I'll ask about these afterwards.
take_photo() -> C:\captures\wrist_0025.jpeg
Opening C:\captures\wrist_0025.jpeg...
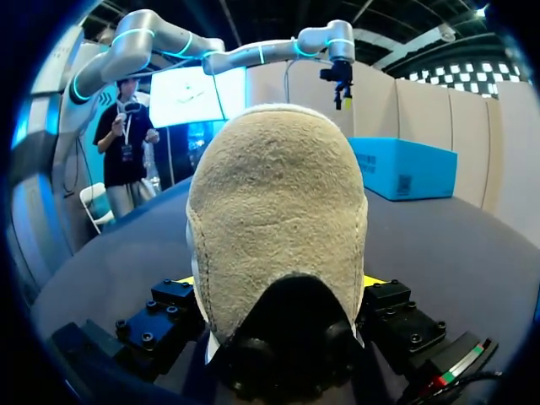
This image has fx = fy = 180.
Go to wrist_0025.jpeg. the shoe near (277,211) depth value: 6.3 centimetres
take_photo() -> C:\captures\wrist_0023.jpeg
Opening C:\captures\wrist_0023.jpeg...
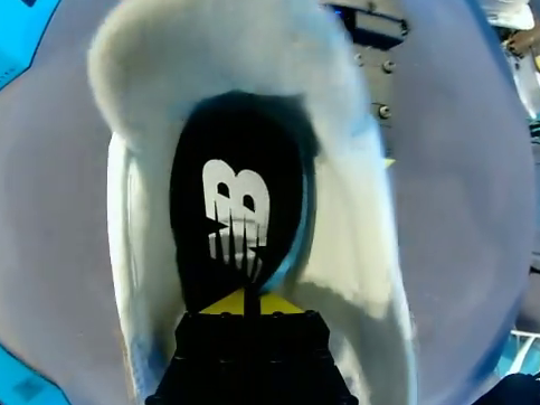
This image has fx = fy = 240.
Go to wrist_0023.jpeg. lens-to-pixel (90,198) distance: 13.9 centimetres
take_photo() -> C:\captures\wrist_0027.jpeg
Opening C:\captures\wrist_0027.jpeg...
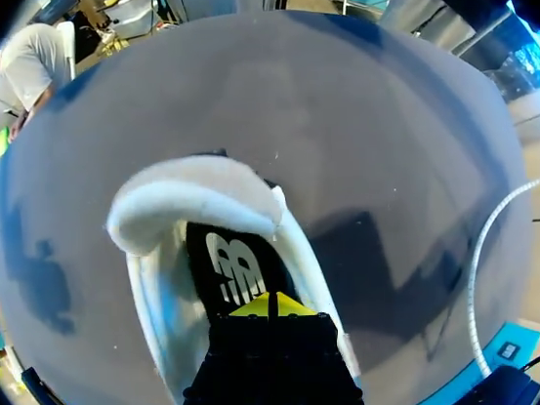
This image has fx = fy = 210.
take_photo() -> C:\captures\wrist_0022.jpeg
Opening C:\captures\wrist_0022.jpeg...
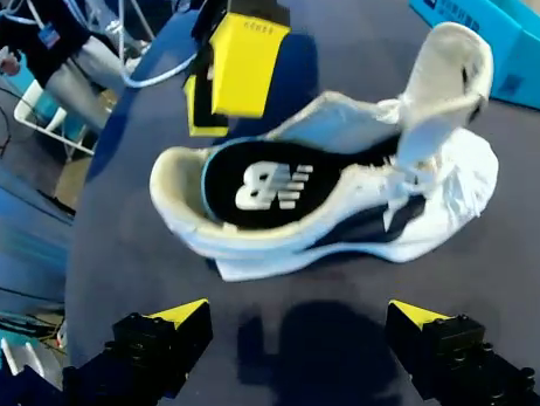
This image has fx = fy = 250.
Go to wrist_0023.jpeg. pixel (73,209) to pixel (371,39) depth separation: 6.7 centimetres
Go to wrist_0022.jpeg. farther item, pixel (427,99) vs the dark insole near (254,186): the dark insole near (254,186)
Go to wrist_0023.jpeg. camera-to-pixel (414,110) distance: 14.9 centimetres
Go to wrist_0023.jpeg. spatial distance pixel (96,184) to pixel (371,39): 18.9 centimetres
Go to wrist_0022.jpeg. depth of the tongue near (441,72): 8.9 centimetres
